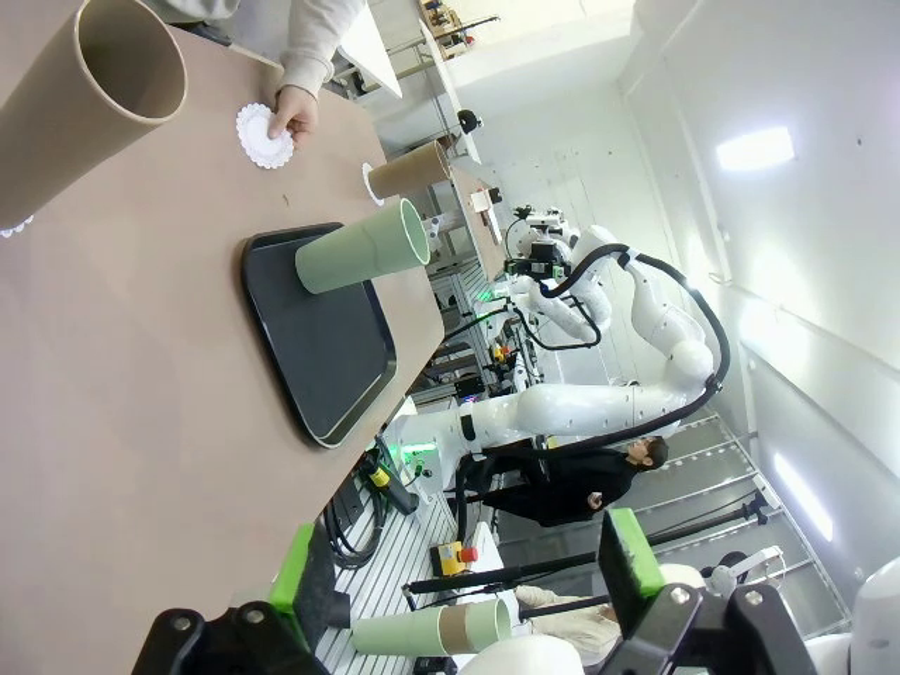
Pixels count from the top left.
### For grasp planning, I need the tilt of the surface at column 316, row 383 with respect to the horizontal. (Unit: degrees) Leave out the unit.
1

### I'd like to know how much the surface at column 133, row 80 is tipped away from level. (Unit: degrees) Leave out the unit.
87

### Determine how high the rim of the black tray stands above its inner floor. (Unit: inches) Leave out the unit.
0.4

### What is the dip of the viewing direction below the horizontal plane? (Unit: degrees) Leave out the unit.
14

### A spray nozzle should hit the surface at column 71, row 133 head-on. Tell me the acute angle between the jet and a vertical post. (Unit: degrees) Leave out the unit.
85

